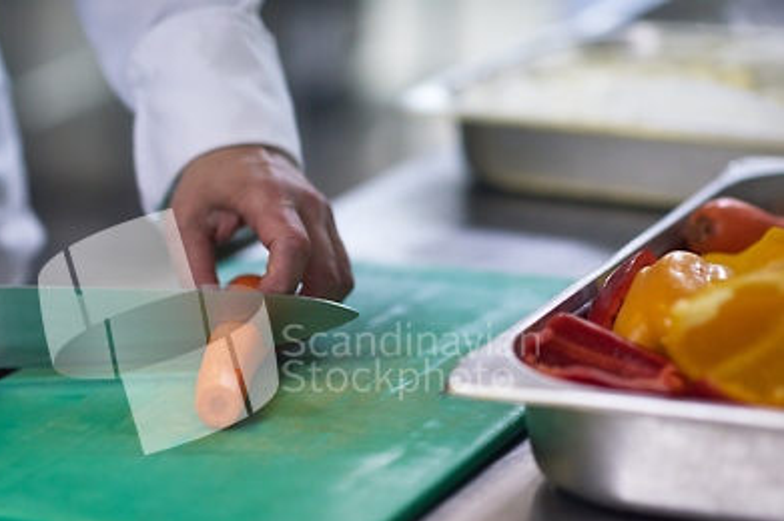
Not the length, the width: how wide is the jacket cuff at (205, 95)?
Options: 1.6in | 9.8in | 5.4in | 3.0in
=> 5.4in
